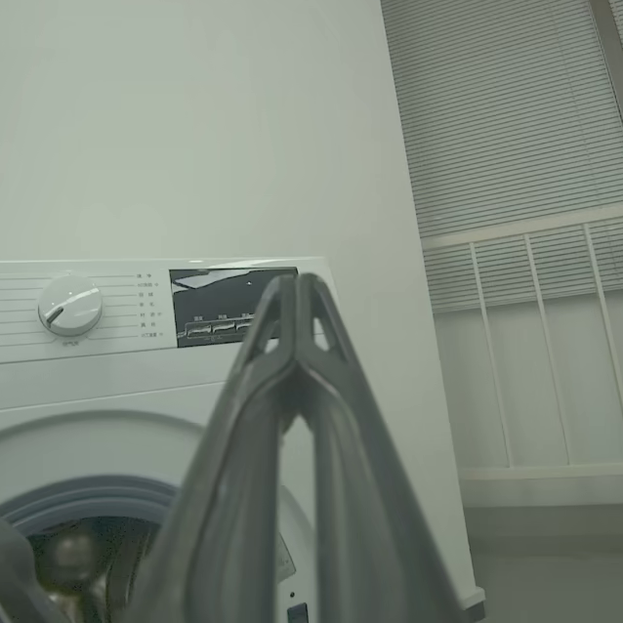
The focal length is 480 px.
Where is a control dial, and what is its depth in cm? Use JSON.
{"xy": [71, 295], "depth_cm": 45.6}
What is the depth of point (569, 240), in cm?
175.7
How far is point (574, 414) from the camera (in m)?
1.77
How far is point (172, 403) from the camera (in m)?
0.48
